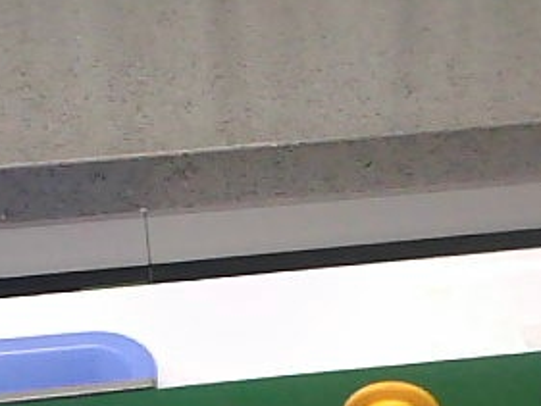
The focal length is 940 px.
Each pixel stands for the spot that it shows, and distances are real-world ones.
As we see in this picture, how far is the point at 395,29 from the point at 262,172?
204 mm

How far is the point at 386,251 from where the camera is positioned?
632mm

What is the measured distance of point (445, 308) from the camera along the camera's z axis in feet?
1.908

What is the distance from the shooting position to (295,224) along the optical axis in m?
0.608

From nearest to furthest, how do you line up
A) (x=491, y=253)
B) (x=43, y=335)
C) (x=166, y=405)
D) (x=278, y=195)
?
(x=166, y=405), (x=43, y=335), (x=278, y=195), (x=491, y=253)

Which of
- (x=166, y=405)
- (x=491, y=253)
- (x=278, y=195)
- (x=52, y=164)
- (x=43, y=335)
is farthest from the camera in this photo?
(x=491, y=253)

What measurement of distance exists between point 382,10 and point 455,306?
0.271 m

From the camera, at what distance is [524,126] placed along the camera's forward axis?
0.585 metres

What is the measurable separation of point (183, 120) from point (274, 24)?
175 millimetres

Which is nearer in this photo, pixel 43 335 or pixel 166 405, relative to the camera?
pixel 166 405

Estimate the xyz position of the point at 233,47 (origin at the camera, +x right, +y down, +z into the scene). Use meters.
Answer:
(-0.027, -0.115, 0.701)

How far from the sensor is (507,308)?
0.581m

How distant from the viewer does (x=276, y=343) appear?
55.7 cm

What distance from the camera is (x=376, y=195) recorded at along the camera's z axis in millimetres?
602

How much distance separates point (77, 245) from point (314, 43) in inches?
9.34

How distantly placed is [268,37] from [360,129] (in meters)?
0.162

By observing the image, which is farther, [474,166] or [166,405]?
[474,166]

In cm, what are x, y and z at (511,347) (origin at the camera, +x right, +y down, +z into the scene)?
(13.8, 8.3, 55.1)

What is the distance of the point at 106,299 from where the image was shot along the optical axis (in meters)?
0.595

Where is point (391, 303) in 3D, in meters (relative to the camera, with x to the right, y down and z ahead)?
(0.075, 0.062, 0.588)

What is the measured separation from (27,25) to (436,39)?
0.313 m

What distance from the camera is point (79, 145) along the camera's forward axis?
56.8 centimetres

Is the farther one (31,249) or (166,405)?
(31,249)
